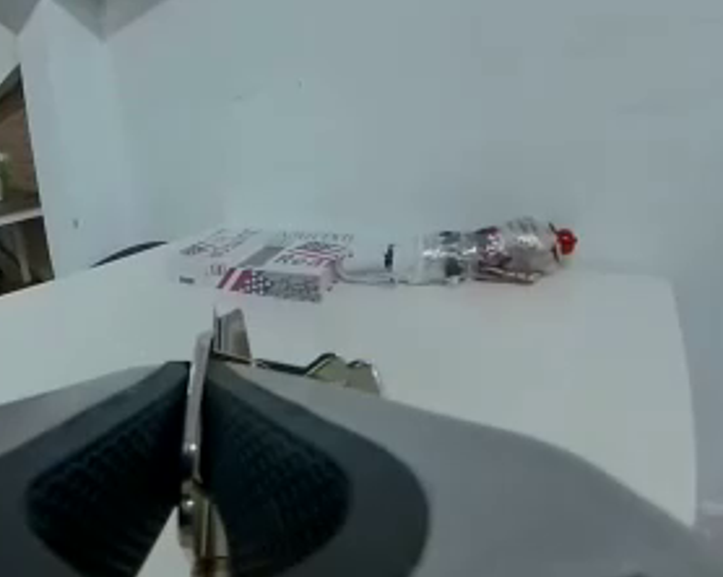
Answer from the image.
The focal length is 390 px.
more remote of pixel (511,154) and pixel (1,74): pixel (1,74)
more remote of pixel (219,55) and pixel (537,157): pixel (219,55)
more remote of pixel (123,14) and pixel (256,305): pixel (123,14)
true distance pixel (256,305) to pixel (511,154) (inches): 15.5
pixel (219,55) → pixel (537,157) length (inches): 25.0
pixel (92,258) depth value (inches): 41.3
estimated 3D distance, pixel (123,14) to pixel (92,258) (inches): 31.4
